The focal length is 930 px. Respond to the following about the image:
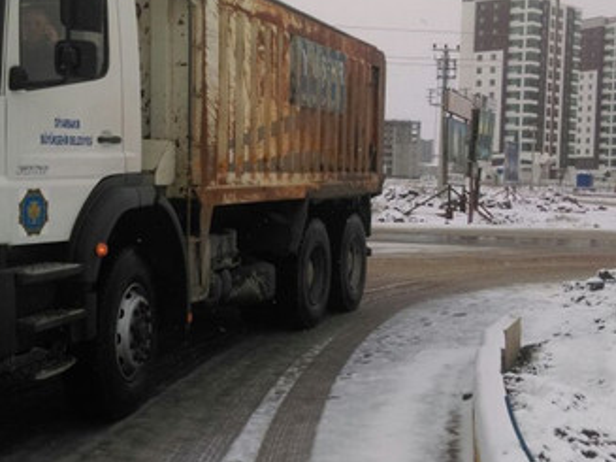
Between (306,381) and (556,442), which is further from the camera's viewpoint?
(306,381)

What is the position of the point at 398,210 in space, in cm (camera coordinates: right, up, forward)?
(329, 76, 3432)

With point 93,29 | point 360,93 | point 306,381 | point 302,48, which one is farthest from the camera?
point 360,93

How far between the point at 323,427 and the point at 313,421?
0.15 meters

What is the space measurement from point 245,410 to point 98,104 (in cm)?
230

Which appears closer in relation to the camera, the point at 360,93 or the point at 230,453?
the point at 230,453

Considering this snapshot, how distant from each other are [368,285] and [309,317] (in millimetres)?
3927

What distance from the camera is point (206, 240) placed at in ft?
23.0

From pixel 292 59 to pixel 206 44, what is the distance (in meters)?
2.32

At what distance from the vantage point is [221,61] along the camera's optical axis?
7136 mm

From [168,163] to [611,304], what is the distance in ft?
15.3

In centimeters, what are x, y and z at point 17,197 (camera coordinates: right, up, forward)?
(-149, 17, 472)

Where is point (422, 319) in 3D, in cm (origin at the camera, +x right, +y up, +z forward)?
(126, -97, 1036)

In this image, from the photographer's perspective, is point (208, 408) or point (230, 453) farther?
point (208, 408)

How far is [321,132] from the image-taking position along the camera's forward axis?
9.80 meters

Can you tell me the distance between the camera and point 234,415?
6.20 metres

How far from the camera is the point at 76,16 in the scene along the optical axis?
4872 millimetres

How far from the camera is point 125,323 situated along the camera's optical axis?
5827mm

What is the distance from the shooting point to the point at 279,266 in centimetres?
934

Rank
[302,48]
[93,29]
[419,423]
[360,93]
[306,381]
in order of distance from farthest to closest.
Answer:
[360,93]
[302,48]
[306,381]
[419,423]
[93,29]

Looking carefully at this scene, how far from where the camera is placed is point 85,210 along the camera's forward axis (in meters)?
5.32

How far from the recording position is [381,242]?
22.1 m

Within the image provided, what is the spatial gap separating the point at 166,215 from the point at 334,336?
138 inches
